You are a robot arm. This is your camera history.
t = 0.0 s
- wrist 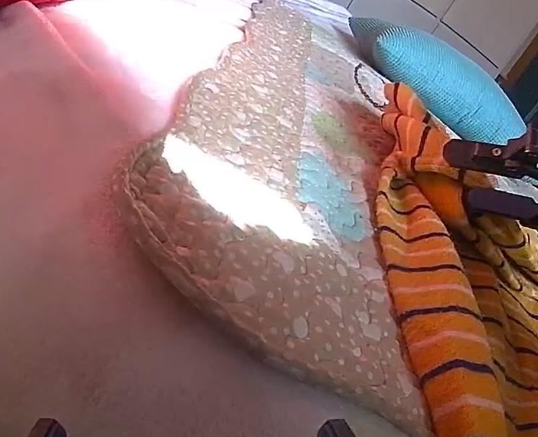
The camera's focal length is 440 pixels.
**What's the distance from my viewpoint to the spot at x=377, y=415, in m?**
About 0.174 metres

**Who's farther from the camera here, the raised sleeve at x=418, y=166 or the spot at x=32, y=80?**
The raised sleeve at x=418, y=166

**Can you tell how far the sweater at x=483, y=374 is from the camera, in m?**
About 0.188 metres

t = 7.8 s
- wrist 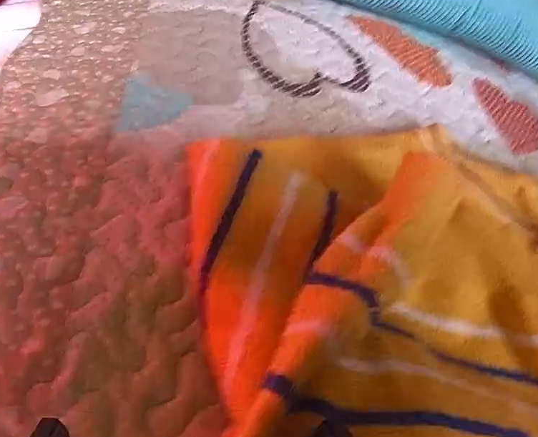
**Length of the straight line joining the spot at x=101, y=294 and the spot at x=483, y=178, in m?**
About 0.240 metres

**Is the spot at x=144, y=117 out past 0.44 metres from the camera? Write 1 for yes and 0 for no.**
0

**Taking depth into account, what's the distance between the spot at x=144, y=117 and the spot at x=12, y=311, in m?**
About 0.141 metres

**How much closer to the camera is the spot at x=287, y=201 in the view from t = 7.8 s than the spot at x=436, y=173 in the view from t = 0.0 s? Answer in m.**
0.141 metres

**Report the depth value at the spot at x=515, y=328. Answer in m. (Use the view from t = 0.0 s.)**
About 0.313 metres

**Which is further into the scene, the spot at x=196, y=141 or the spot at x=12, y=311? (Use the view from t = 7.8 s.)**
The spot at x=196, y=141

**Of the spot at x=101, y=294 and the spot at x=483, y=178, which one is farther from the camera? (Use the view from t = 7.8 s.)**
The spot at x=483, y=178

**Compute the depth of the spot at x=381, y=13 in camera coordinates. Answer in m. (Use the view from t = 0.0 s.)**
About 2.030 metres

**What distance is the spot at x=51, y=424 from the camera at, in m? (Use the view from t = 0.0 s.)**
About 0.090 metres

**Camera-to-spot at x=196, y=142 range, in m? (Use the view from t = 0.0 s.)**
About 0.260 metres

